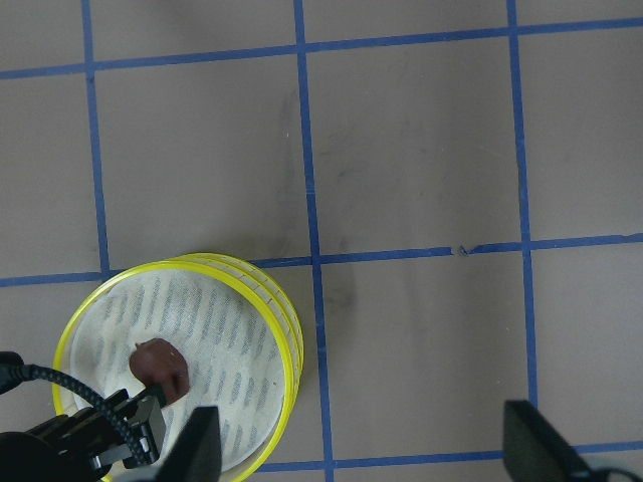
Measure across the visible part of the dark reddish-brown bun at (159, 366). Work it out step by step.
Physical size ≈ 6.4 cm
Endpoints: (136, 345), (187, 391)
Size in the image = sqrt((187 - 136)^2 + (391 - 345)^2) = 69 px
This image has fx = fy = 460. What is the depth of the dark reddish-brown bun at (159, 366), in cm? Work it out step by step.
Depth = focal length * physical size / size in the image = 460 * 6.4 / 69 = 42.7 cm
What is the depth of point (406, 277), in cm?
52.9
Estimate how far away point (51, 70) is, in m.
0.53
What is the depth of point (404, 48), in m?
0.52
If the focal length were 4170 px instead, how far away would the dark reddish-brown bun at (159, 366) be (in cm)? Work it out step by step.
Depth = focal length * physical size / size in the image = 4170 * 6.4 / 69 = 386.8 cm
